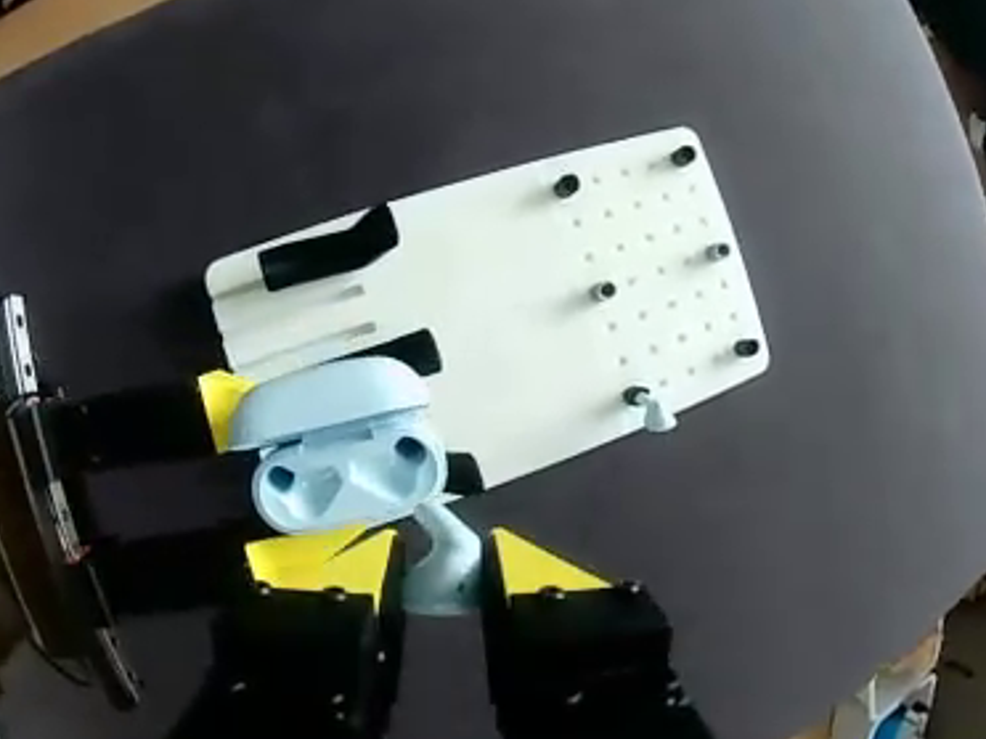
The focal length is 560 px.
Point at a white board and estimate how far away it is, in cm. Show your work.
Location: (496, 263)
Endpoints: (447, 188), (537, 470)
Span in the image = sqrt((537 - 447)**2 + (470 - 188)**2) = 296 px
True span ~ 15.8 cm
Depth = focal length * true span / span in the image = 560 * 15.8 / 296 = 29.9 cm
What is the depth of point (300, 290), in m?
0.279
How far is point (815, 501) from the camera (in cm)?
32.3
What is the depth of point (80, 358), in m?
0.270
